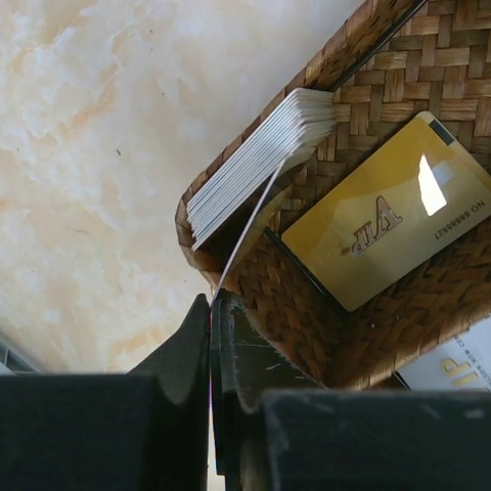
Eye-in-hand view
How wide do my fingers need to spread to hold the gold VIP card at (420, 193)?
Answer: 2.0 in
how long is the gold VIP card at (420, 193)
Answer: 3.3 in
